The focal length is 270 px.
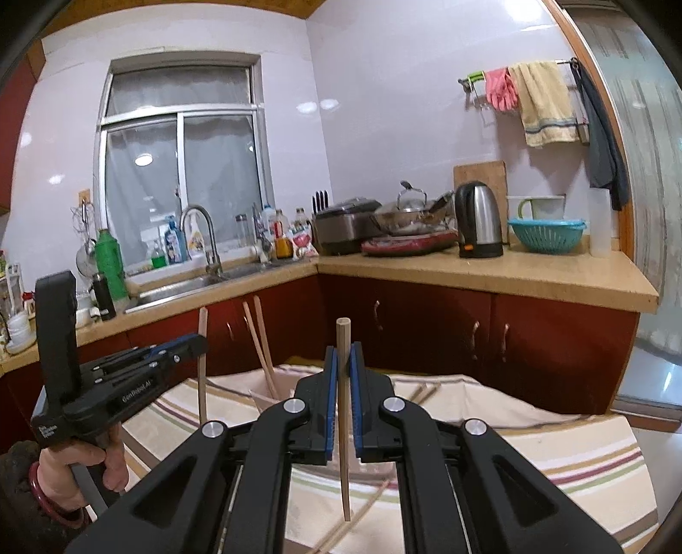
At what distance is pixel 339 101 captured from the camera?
1.52 meters

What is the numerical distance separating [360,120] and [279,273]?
1.11 metres

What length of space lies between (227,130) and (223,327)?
1.41m

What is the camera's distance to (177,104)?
1256mm

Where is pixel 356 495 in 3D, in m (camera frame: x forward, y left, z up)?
(0.261, -0.021, -0.290)

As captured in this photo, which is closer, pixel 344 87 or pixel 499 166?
pixel 499 166

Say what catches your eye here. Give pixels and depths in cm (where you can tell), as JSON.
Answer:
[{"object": "sink", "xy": [191, 286]}, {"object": "kitchen counter", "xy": [470, 269], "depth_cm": 60.8}, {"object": "glass door", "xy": [659, 213]}, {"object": "clear container", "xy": [273, 396]}]

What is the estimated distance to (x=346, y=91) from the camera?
145.0 cm

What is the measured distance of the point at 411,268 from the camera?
0.72 m

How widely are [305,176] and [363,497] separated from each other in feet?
5.72

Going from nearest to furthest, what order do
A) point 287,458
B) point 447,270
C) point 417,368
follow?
point 287,458, point 447,270, point 417,368

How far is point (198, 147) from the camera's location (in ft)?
4.58

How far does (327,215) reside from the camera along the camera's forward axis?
1162 millimetres

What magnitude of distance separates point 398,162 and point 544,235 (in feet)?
2.99

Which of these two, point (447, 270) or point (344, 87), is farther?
point (344, 87)

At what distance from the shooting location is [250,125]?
1.59m

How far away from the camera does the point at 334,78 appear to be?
1494 mm

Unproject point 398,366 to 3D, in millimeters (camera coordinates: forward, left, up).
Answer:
(844, -196, -304)
